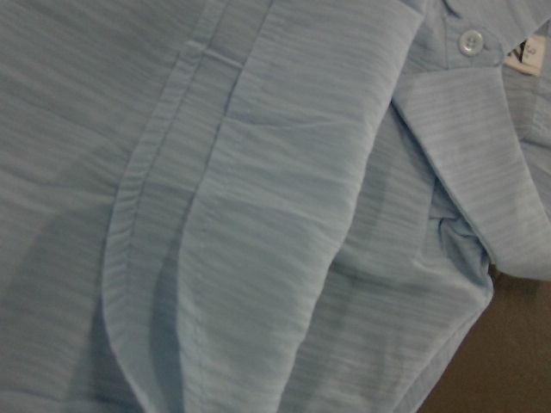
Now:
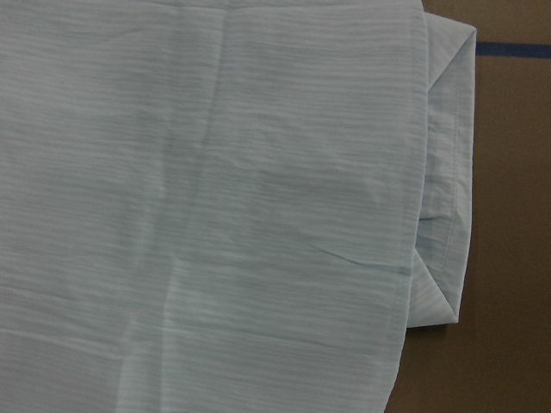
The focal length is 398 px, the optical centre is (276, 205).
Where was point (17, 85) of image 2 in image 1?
out of view
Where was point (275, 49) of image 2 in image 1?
out of view
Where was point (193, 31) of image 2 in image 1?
out of view
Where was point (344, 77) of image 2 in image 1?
out of view
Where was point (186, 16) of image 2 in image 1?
out of view
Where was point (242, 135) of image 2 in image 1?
out of view
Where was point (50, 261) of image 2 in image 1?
out of view
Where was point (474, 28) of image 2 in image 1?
out of view
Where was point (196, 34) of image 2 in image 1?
out of view
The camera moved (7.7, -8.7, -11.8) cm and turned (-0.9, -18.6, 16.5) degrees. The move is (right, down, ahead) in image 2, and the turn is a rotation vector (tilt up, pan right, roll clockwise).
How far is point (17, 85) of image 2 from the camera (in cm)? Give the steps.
In image 1: out of view, so can't triangulate
Estimated depth ≈ 30.2 cm
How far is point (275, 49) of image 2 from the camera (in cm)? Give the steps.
In image 1: out of view, so can't triangulate
Estimated depth ≈ 28.8 cm
